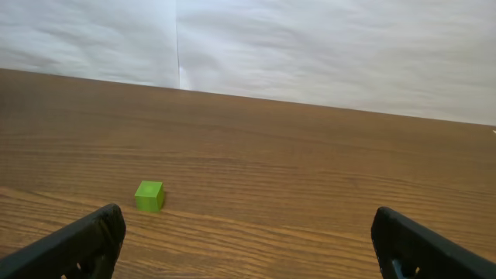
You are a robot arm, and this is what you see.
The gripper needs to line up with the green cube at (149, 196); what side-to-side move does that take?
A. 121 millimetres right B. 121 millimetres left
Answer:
B. 121 millimetres left
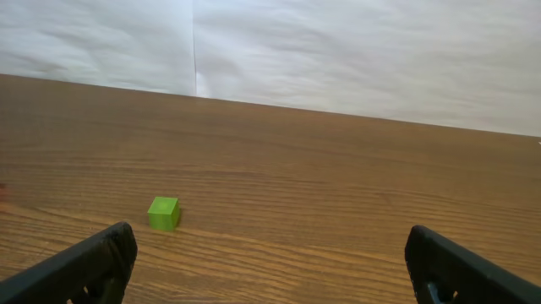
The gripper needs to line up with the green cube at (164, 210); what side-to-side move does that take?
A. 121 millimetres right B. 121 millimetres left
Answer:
B. 121 millimetres left
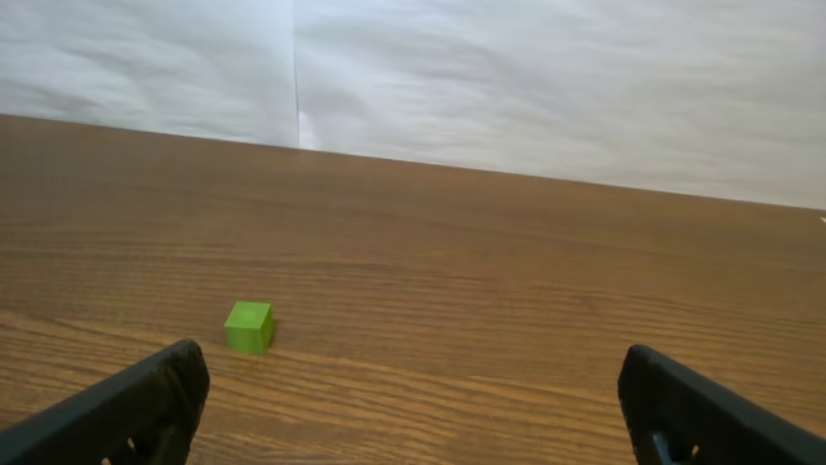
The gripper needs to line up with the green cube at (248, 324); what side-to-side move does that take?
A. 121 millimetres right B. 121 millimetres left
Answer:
B. 121 millimetres left
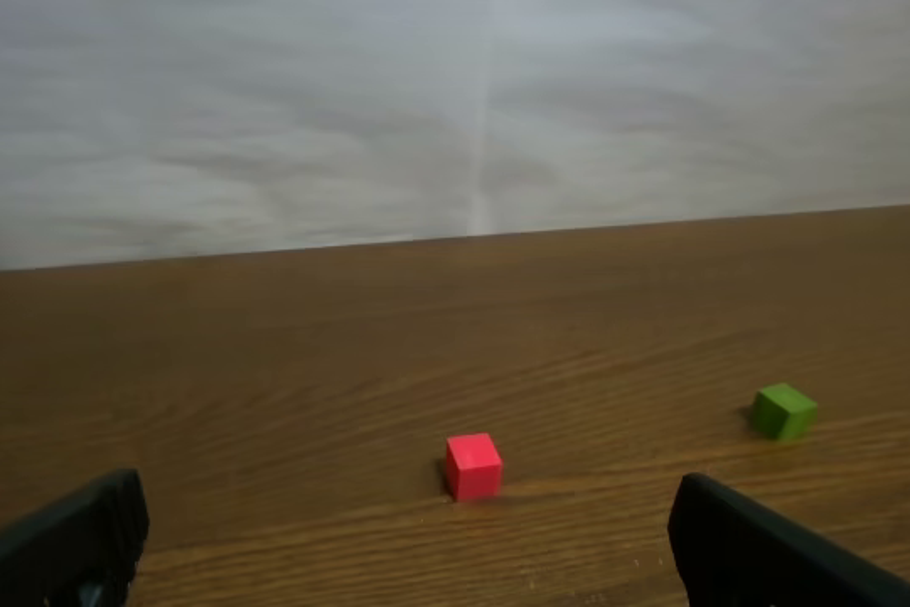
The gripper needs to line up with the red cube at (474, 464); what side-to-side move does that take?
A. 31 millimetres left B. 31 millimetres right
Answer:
B. 31 millimetres right
